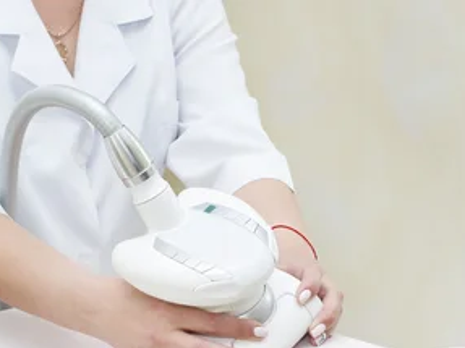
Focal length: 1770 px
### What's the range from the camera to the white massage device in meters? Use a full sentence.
The white massage device appears at a camera distance of 1.78 metres.

